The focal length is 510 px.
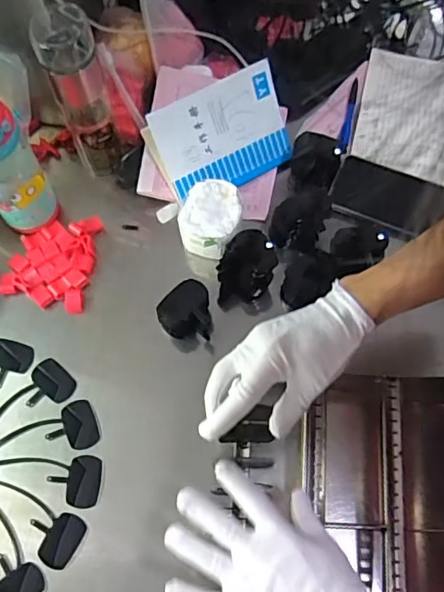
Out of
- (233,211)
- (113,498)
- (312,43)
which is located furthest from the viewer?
(312,43)

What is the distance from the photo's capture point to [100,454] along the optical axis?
0.563 meters

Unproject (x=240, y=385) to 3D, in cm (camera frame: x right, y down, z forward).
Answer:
(1.5, 8.1, 44.2)

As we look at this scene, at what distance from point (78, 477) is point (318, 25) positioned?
28.91 inches

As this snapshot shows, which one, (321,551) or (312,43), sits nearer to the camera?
(321,551)

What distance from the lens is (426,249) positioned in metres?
0.465

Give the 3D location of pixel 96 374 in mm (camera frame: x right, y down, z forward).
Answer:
(-156, 100, 616)

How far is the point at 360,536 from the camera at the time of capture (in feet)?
1.680

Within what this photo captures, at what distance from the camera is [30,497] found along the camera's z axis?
0.544 meters

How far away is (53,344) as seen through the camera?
2.067 ft

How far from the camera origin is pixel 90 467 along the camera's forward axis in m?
0.556

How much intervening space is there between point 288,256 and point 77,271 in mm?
271

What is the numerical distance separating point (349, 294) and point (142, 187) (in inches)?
13.84

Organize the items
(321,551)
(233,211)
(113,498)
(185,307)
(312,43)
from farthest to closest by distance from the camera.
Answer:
(312,43)
(233,211)
(185,307)
(113,498)
(321,551)

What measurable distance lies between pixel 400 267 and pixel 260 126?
0.332m

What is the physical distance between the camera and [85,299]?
2.139 ft

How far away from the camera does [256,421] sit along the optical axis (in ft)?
1.538

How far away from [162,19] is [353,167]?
0.319m

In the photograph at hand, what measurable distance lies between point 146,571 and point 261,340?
11.06 inches

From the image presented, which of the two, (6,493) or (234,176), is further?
(234,176)

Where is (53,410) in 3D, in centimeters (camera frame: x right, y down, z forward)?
(-20.4, 14.0, 59.0)

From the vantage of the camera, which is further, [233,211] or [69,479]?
[233,211]

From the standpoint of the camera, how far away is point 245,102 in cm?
70.1
